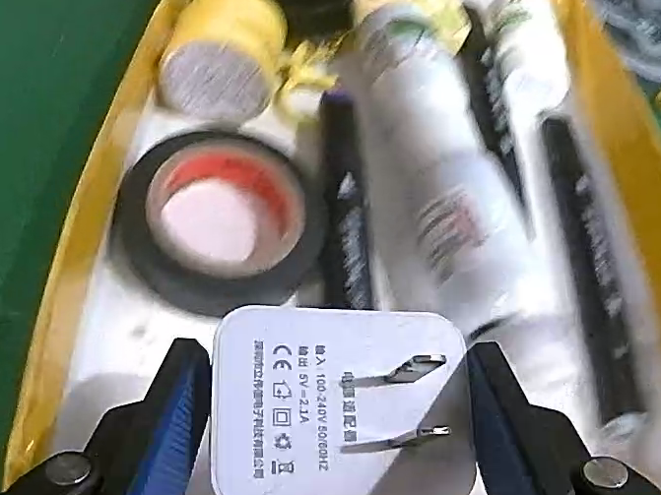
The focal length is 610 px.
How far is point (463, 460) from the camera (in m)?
0.103
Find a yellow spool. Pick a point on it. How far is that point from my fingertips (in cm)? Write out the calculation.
Where the fingertips would meet: at (331, 351), depth ≈ 13.1 cm
Yellow spool: at (226, 51), depth ≈ 18.6 cm
Forward = object depth - fingertip depth = 18.6 - 13.1 = 5.5 cm
Right of the fingertips ≈ -3.4 cm
Down from the fingertips ≈ -8.0 cm
Distance = sqrt(forward^2 + right^2 + down^2) = sqrt(5.5^2 + (-3.4)^2 + (-8.0)^2) = 10.3 cm
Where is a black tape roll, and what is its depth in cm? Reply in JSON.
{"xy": [221, 218], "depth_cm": 18.9}
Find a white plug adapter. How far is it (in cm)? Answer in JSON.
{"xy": [344, 412], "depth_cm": 10.3}
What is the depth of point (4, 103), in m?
0.194
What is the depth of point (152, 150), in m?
0.177
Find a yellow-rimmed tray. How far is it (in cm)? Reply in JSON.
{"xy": [68, 304], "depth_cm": 13.6}
